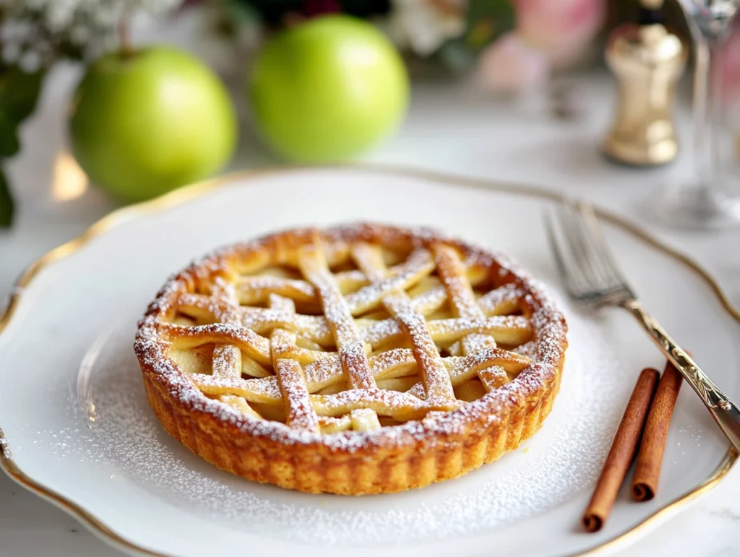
- How far does the apple tart at x=350, y=357 lie from the point of view of this shot (cm)? No need to be exact. Don't use digits.
- forty-six centimetres
- length the wine glass stem at x=707, y=113 please
(in cm) No need to be exact. Don't use digits.
- seven centimetres
- How long is the apple tart at x=350, y=357 in actual size (cm)? No need to be exact. Don't use digits.
- fifteen centimetres
- How far is the cinnamon stick at x=621, y=452 to the apple tart at x=350, y=357 (cm)? No need to be exact. Don't use digits.
- ten centimetres
- how far is the green apple at x=151, y=122 from the wine glass stem at x=707, y=113 in real life
(in cm) No need to be exact. Don't use digits.
- twenty-five centimetres
